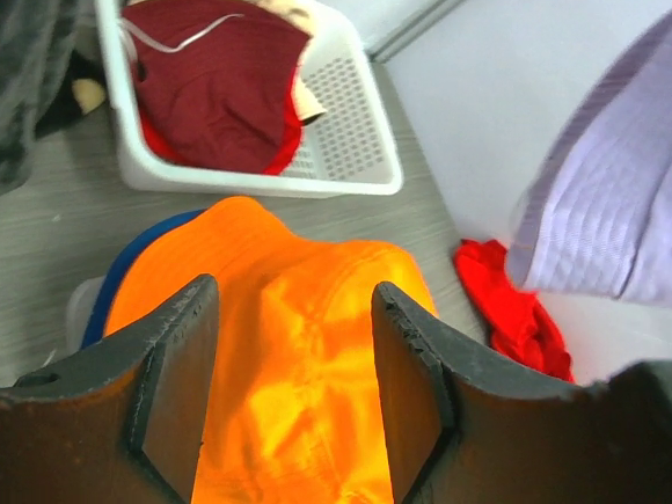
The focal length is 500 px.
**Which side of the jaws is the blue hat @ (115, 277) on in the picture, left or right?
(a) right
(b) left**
(b)

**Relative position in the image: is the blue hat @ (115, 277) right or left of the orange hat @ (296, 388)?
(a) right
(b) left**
(b)

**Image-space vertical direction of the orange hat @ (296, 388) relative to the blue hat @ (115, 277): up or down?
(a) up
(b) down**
(b)

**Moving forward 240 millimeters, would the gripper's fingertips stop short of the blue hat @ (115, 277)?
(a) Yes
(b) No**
(b)

